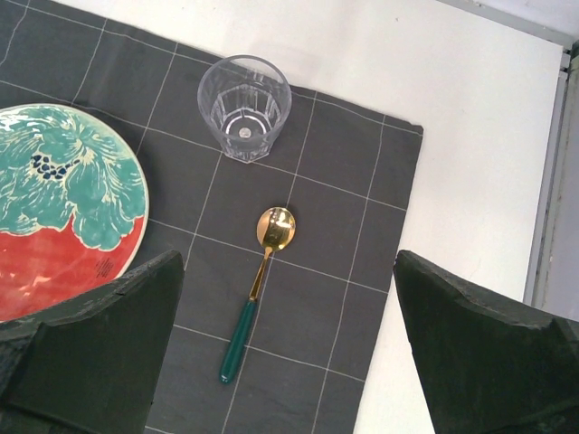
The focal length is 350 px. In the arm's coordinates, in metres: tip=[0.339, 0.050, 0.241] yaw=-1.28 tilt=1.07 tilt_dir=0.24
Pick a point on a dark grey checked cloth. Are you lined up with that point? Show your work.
Dark grey checked cloth: pixel (342, 158)
Spot straight below the gripper: (269, 269)
Offset right in the image ≈ 0.084 m
Offset up in the image ≈ 0.127 m
Image right, in the arm's axes = (cos(yaw), sin(yaw)) = (cos(-1.28), sin(-1.28)) = (0.287, -0.958)
Image up, in the arm's axes = (-sin(yaw), cos(yaw)) = (0.958, 0.287)
Move = offset right * image right + offset up * image up = 0.084 * (0.287, -0.958) + 0.127 * (0.958, 0.287) = (0.146, -0.044) m
Target = tip + move = (0.339, 0.050) + (0.146, -0.044) = (0.485, 0.006) m
Distance to move = sqrt(0.146^2 + (-0.044)^2) = 0.152 m
Lined up (within 0.02 m)? 0.152 >= 0.02, so no
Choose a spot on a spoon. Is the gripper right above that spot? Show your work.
Spoon: pixel (276, 225)
Spot straight below the gripper: (269, 269)
Offset right in the image ≈ 0.006 m
Offset up in the image ≈ 0.045 m
Image right, in the arm's axes = (cos(yaw), sin(yaw)) = (cos(-1.28), sin(-1.28)) = (0.287, -0.958)
Image up, in the arm's axes = (-sin(yaw), cos(yaw)) = (0.958, 0.287)
Move = offset right * image right + offset up * image up = 0.006 * (0.287, -0.958) + 0.045 * (0.958, 0.287) = (0.045, 0.007) m
Target = tip + move = (0.339, 0.050) + (0.045, 0.007) = (0.384, 0.057) m
Distance to move = sqrt(0.045^2 + 0.007^2) = 0.046 m
Lined up (within 0.02 m)? 0.046 >= 0.02, so no
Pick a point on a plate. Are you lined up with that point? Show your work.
Plate: pixel (75, 196)
Spot straight below the gripper: (269, 269)
Offset right in the image ≈ -0.201 m
Offset up in the image ≈ 0.074 m
Image right, in the arm's axes = (cos(yaw), sin(yaw)) = (cos(-1.28), sin(-1.28)) = (0.287, -0.958)
Image up, in the arm's axes = (-sin(yaw), cos(yaw)) = (0.958, 0.287)
Move = offset right * image right + offset up * image up = -0.201 * (0.287, -0.958) + 0.074 * (0.958, 0.287) = (0.013, 0.214) m
Target = tip + move = (0.339, 0.050) + (0.013, 0.214) = (0.352, 0.264) m
Distance to move = sqrt(0.013^2 + 0.214^2) = 0.214 m
Lined up (within 0.02 m)? 0.214 >= 0.02, so no
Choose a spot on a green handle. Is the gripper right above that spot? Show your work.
Green handle: pixel (232, 359)
Spot straight below the gripper: (269, 269)
Offset right in the image ≈ -0.037 m
Offset up in the image ≈ -0.090 m
Image right, in the arm's axes = (cos(yaw), sin(yaw)) = (cos(-1.28), sin(-1.28)) = (0.287, -0.958)
Image up, in the arm's axes = (-sin(yaw), cos(yaw)) = (0.958, 0.287)
Move = offset right * image right + offset up * image up = -0.037 * (0.287, -0.958) + (-0.090) * (0.958, 0.287) = (-0.097, 0.010) m
Target = tip + move = (0.339, 0.050) + (-0.097, 0.010) = (0.242, 0.060) m
Distance to move = sqrt((-0.097)^2 + 0.010^2) = 0.098 m
Lined up (within 0.02 m)? 0.098 >= 0.02, so no
